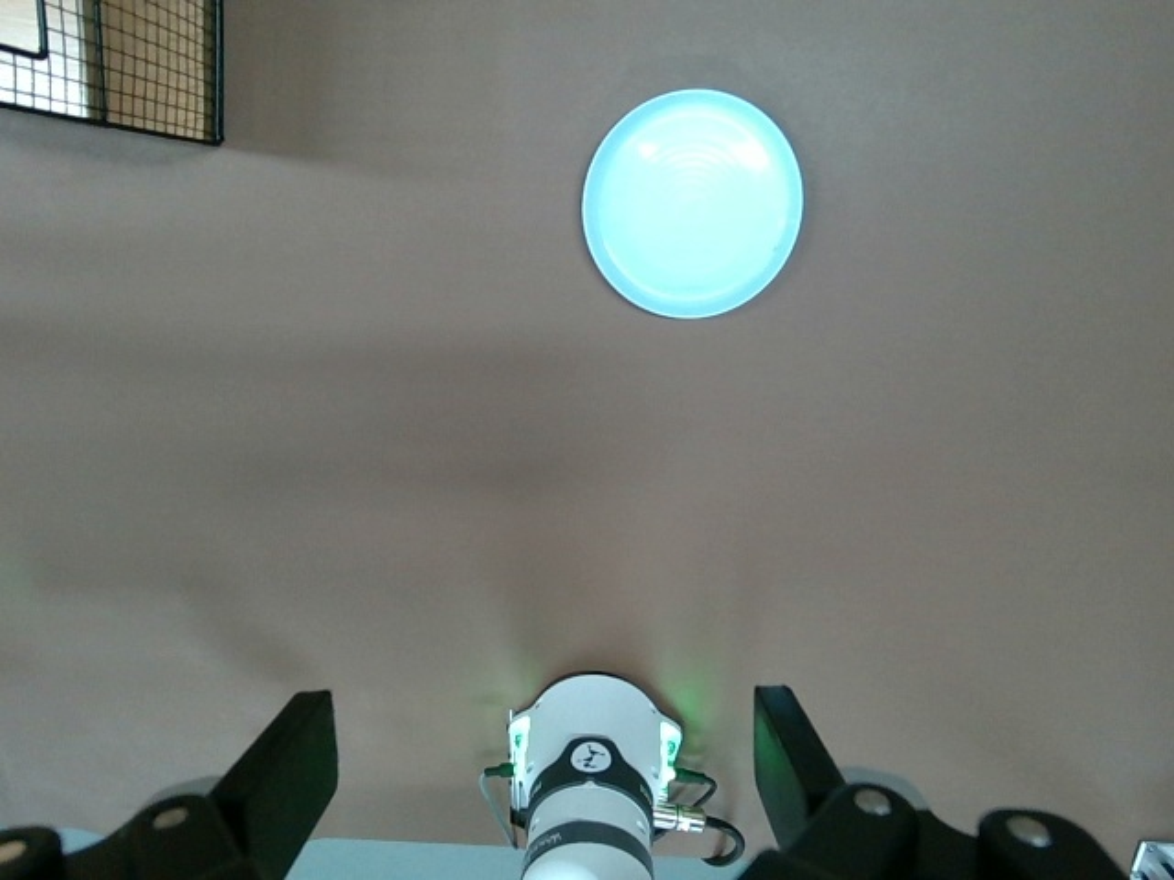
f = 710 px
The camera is 65 centimeters above the tabletop.
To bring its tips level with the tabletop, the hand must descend 51 centimeters.
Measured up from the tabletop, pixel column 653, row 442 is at 0 centimeters.
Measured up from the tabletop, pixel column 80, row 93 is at 17 centimeters.
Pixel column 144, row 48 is 10 centimeters above the tabletop.
